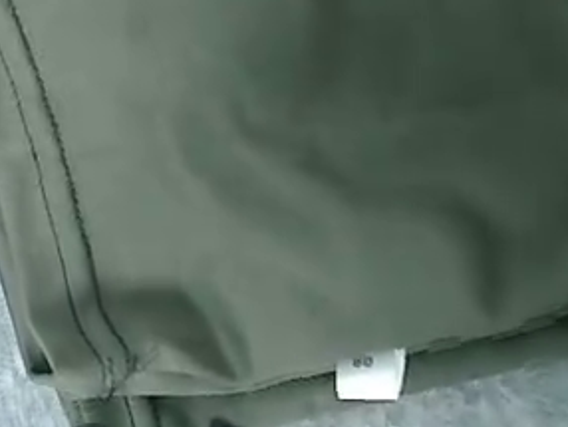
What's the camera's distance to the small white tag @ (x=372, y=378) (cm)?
It's about 22.8 cm away.
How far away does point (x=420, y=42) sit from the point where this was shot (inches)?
It's roughly 8.9 in from the lens.
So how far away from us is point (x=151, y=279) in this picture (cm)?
Somewhere near 22.4 cm.
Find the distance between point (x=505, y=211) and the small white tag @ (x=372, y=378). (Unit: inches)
I'd say 2.0 in.
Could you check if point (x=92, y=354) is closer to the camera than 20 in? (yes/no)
yes
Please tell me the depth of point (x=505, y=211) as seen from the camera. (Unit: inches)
9.0 in from the camera.
